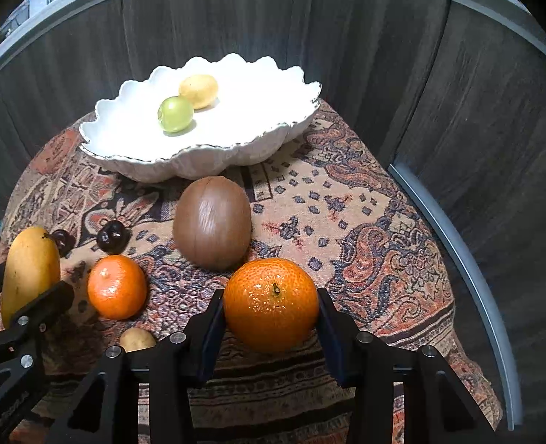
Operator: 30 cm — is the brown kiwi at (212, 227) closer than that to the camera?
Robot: yes
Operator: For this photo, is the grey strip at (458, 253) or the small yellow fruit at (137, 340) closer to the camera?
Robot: small yellow fruit
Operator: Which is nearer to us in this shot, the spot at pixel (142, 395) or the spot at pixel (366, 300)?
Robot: spot at pixel (142, 395)
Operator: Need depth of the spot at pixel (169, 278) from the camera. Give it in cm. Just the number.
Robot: 15
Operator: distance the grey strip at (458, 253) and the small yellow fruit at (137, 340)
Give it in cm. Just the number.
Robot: 40
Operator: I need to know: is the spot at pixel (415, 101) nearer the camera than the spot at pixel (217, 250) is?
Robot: no
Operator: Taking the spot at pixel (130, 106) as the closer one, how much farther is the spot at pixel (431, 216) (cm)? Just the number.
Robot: 5
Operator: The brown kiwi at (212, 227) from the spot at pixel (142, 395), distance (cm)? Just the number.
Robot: 13
